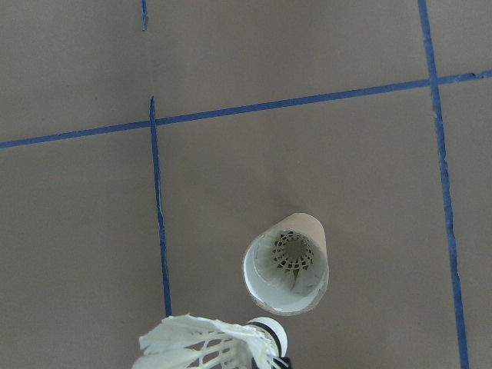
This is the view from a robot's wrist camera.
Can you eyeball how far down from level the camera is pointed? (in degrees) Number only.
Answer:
77
